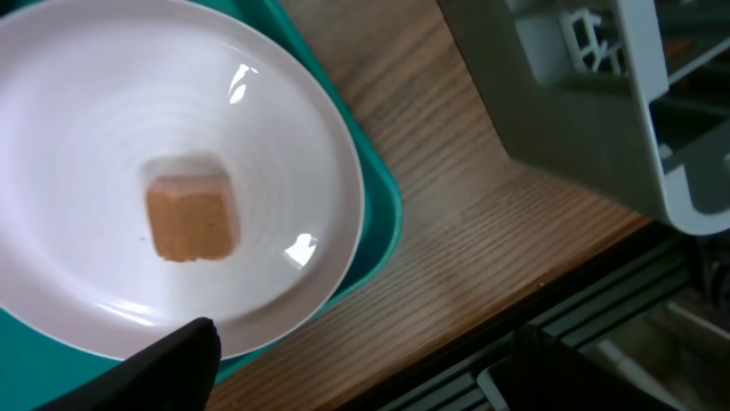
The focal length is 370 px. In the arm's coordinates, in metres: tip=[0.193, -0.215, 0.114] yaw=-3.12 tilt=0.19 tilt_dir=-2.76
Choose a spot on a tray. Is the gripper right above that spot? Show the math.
Tray: at (47, 369)
Spot straight below the gripper: (326, 188)
Error right in the image ≈ -0.168 m
Error up in the image ≈ -0.105 m
Image right, in the arm's axes = (cos(yaw), sin(yaw)) = (cos(-3.12), sin(-3.12)) = (-1.000, -0.022)
Image up, in the arm's axes = (-sin(yaw), cos(yaw)) = (0.022, -1.000)
Move = error right × image right + error up × image up = -0.168 × (-1.000, -0.022) + (-0.105) × (0.022, -1.000) = (0.166, 0.109) m
Goal = tip + move = (0.193, -0.215) + (0.166, 0.109) = (0.359, -0.106) m
Length of the move = √(0.166² + 0.109²) = 0.199 m
Lined up (within 0.02 m)? 0.199 ≥ 0.02, so no
